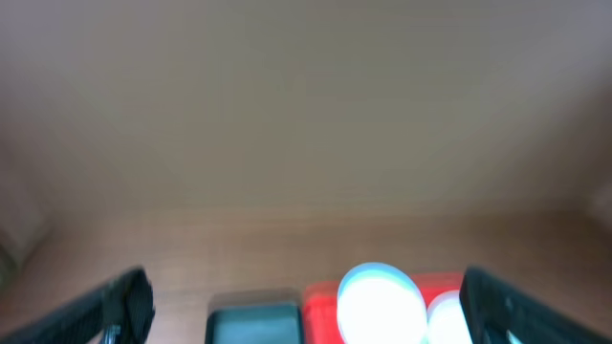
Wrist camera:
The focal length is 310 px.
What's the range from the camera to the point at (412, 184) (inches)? Around 33.5 inches
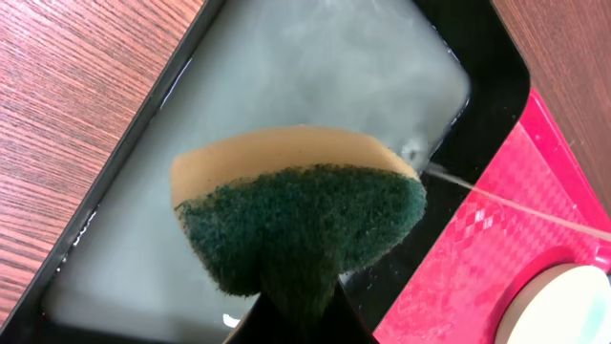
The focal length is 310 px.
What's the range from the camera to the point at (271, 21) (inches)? Around 6.2 inches
